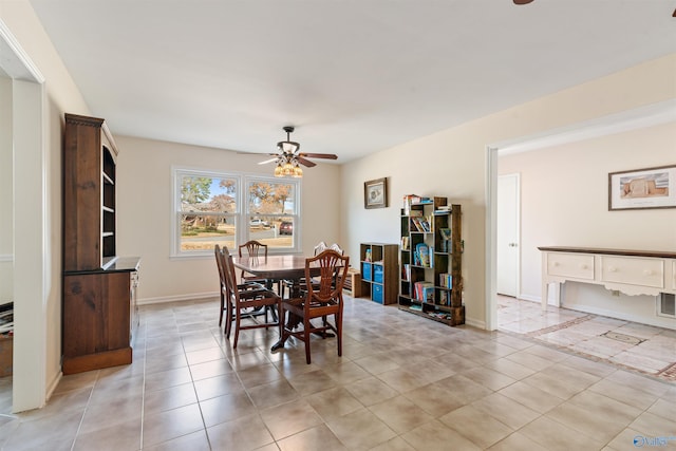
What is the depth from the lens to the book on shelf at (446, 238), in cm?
410.9
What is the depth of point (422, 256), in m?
4.258
